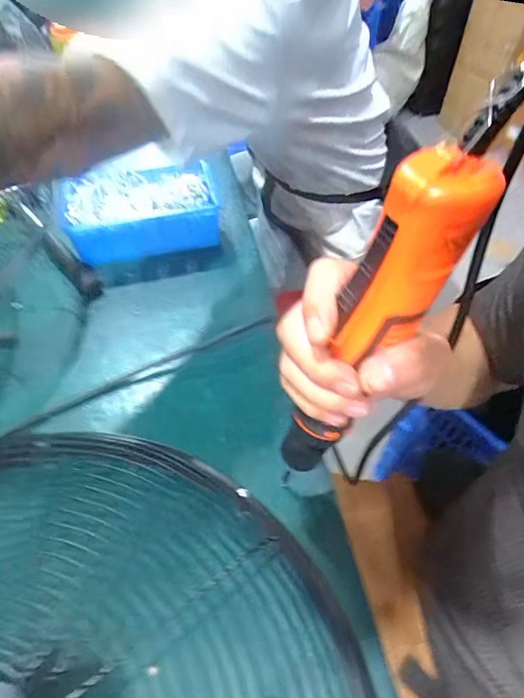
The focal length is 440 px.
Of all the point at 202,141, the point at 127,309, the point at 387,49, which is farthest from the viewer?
the point at 387,49

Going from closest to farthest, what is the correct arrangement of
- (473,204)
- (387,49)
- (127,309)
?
(473,204)
(127,309)
(387,49)

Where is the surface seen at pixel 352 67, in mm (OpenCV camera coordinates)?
(125, -386, 602)

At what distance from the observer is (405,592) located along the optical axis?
1.482ft

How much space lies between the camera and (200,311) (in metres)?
0.505

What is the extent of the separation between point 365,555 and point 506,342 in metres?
0.297

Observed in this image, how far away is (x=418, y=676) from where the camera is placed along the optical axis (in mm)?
405

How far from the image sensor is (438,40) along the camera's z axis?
7.244 feet

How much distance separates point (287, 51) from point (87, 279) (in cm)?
34.3

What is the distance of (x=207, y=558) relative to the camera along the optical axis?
13.14 inches

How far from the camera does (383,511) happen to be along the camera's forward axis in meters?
0.511

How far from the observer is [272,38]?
1.381ft

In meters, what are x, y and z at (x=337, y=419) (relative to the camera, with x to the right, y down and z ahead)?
(0.044, 0.042, 0.258)

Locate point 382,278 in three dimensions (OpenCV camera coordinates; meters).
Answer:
(0.056, -0.033, 0.204)

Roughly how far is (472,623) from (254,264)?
434 millimetres

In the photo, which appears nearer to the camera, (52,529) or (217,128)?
(52,529)

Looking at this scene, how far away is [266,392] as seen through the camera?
16.76 inches

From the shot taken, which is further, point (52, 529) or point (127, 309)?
point (127, 309)

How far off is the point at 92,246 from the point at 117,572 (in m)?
0.388

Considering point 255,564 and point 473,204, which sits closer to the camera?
point 473,204

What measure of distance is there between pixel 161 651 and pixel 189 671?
0.023 metres

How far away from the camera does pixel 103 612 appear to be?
1.020 ft

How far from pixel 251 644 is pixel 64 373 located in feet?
1.007
